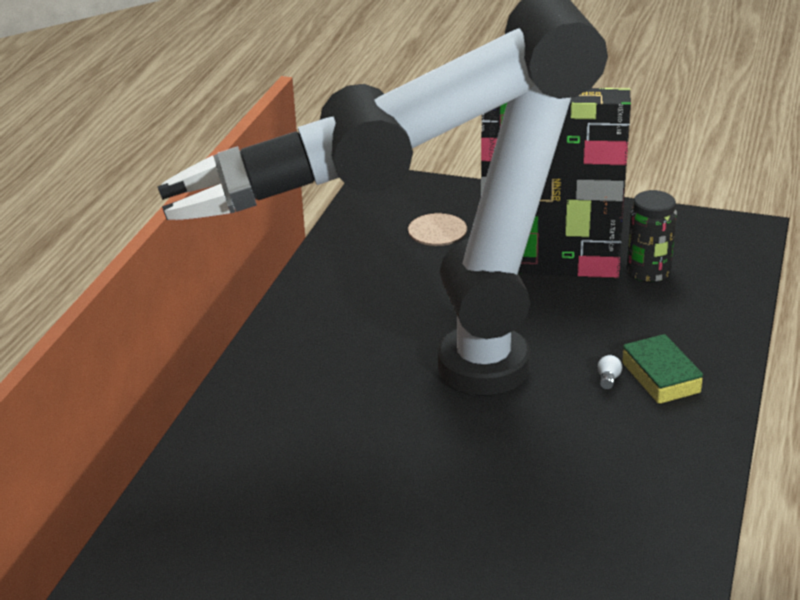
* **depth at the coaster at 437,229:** 6.8 ft
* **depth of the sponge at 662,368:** 5.6 ft
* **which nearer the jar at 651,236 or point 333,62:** the jar at 651,236
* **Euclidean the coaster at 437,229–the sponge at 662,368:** 1.6 ft
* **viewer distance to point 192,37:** 14.1 ft
